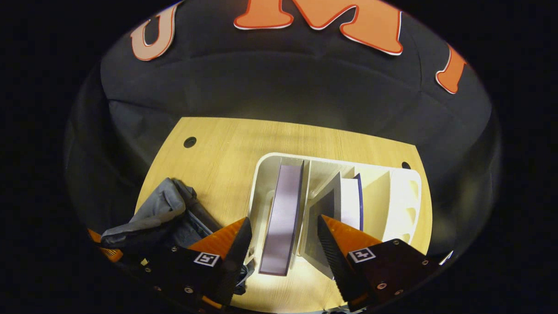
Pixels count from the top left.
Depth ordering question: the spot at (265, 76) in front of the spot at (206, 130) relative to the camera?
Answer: Yes
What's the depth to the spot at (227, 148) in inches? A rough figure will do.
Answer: 18
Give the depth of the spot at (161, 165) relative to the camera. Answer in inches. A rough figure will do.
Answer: 17
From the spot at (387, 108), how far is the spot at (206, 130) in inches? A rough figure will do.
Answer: 26
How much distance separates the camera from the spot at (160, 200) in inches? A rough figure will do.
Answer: 12
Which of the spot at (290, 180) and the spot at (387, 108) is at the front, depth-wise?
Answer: spot at (290, 180)
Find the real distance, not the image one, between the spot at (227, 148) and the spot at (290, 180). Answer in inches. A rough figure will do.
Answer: 14
